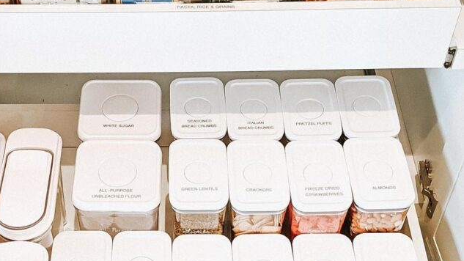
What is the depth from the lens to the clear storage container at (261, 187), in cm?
156.9
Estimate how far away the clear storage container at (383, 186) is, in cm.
157.4
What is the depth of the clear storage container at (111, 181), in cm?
157.4
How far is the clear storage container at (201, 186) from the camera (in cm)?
157.1
